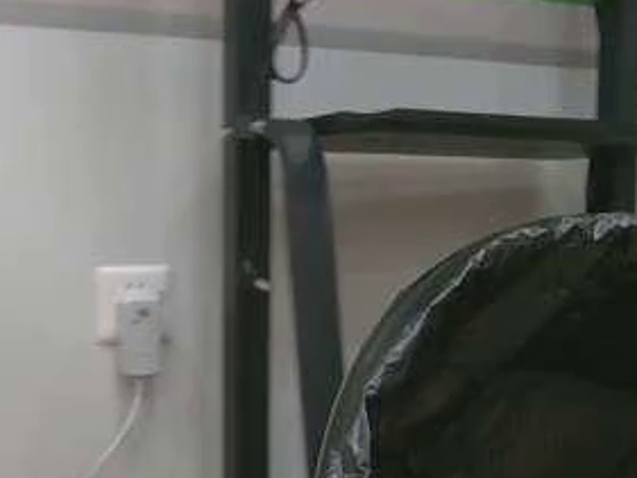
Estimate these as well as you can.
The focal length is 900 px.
Please determine whether pixel <606, 84> is closer to the camera than pixel <159, 175>. Yes or no?
No
Please report the distance between the lens and pixel <549, 12>. (in centimetres) Roughly is fine.
126 cm
Quick one: depth of pixel <313, 168> in centimetres? Roughly is fine.
82 cm
Guess how far pixel <125, 159> is from the lens. (in centimetres) Roughly is fine.
100 cm
What's the distance to pixel <57, 456> from the camera position in centimetres? Roughly is fine.
98 cm
200 cm — is pixel <173, 381> closer than that to the camera? Yes or no?
Yes
